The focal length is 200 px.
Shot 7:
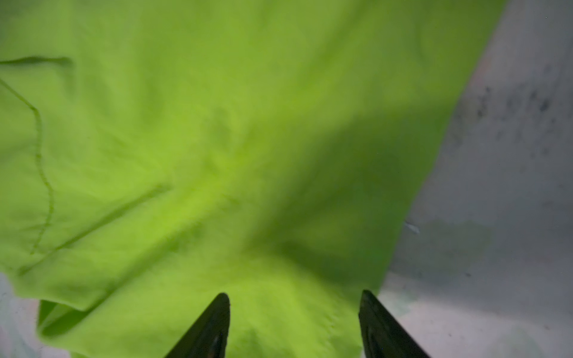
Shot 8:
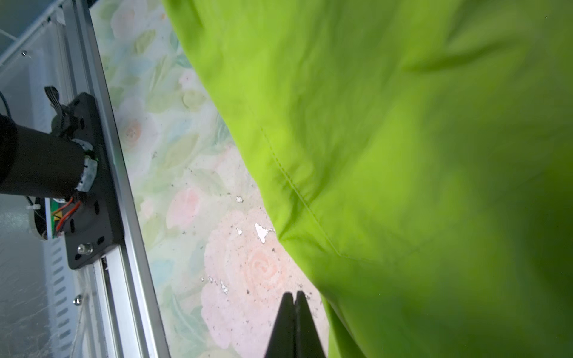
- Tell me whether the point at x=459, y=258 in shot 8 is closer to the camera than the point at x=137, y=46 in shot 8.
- Yes.
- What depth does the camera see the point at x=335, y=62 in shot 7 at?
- 0.097 meters.
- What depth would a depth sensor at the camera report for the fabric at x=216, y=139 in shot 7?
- 0.109 meters.
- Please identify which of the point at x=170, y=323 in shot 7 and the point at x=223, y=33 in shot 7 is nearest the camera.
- The point at x=223, y=33 in shot 7.
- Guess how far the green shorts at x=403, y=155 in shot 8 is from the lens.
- 0.112 meters.
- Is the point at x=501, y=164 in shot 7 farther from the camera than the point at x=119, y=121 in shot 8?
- No.
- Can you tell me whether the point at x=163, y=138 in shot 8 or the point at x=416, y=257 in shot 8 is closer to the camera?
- The point at x=416, y=257 in shot 8.
